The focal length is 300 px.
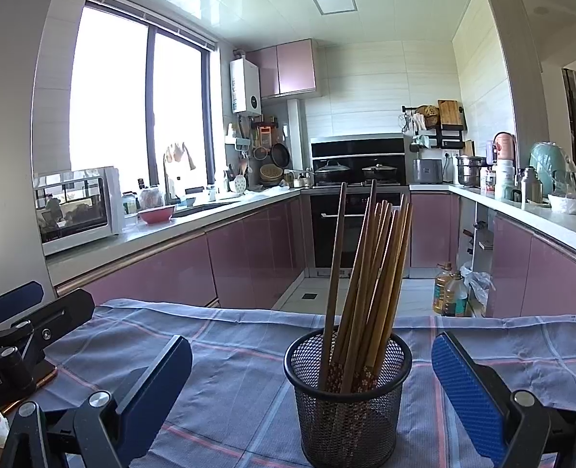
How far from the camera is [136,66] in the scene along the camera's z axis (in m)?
1.575

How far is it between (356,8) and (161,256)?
2.331 meters

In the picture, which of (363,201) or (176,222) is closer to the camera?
(176,222)

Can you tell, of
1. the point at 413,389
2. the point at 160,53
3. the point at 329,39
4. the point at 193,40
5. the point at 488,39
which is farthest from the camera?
the point at 329,39

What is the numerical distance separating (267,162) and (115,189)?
211.2cm

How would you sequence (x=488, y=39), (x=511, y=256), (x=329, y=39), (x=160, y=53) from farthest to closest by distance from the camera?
(x=329, y=39)
(x=160, y=53)
(x=488, y=39)
(x=511, y=256)

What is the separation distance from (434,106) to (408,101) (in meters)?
0.265

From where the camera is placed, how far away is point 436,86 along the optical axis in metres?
2.446

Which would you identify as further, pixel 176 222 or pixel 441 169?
pixel 441 169

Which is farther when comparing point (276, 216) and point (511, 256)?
point (276, 216)

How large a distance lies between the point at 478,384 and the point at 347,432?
128mm

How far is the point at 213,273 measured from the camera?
4.269 ft

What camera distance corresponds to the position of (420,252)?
2314mm

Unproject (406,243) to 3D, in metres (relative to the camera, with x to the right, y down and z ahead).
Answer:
(0.096, 0.007, 0.228)

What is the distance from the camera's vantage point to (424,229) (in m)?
2.256

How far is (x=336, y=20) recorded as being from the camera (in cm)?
209.7

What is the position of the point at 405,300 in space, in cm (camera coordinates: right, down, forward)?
(85.7, 48.4, 201.6)

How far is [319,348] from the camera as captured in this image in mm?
228

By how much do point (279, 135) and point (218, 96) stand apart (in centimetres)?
83.9

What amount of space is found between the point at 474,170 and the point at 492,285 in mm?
973

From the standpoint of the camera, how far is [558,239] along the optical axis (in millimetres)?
557

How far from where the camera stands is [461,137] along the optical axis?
2.435 metres

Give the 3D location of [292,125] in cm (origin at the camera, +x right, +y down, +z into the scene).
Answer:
(3.5, -112.2, 293.3)
